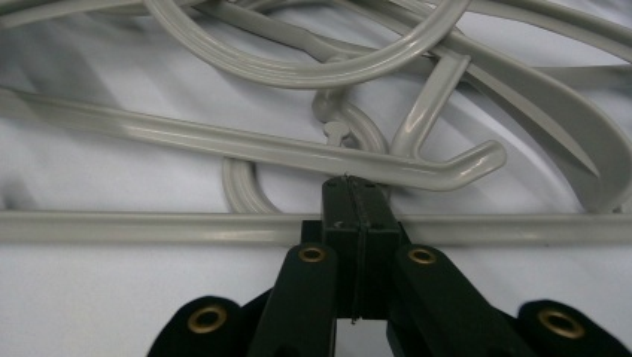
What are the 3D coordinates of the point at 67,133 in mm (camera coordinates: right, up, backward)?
(-104, 19, -134)

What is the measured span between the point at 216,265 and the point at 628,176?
134 mm

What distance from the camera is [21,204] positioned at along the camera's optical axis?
12.1 centimetres

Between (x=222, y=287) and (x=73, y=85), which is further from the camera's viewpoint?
(x=73, y=85)

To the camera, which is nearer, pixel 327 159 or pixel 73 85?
pixel 327 159

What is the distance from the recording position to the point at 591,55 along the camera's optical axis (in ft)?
0.520

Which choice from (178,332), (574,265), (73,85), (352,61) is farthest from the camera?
(73,85)

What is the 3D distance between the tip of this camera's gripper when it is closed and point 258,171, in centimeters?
3.6

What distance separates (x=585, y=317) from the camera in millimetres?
53

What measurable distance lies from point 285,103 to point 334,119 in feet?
0.083

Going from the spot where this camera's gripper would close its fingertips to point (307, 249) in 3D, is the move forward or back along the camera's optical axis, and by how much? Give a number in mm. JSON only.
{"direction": "back", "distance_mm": 42}

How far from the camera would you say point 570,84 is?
0.144 meters

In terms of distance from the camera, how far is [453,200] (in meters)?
0.125

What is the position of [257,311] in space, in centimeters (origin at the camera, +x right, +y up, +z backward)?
(-1.1, -2.5, -6.1)

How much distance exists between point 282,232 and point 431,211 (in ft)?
0.176

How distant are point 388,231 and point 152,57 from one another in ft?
0.462

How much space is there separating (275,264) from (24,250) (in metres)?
0.090

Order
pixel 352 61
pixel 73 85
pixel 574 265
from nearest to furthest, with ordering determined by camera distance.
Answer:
pixel 352 61, pixel 574 265, pixel 73 85

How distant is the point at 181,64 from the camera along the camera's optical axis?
0.493 feet

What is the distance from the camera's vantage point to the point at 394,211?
110mm

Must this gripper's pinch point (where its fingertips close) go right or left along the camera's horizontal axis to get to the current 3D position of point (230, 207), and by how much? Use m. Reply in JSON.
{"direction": "left", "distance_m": 0.041}

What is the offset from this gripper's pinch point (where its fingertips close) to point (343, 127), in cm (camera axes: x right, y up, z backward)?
(0.1, 2.5, -0.2)

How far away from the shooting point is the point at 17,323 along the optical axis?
0.105 meters

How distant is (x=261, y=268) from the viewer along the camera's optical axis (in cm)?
11.3

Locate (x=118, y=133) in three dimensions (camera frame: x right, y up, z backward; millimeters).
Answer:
(-76, 17, -124)

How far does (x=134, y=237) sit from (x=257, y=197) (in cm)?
4.6
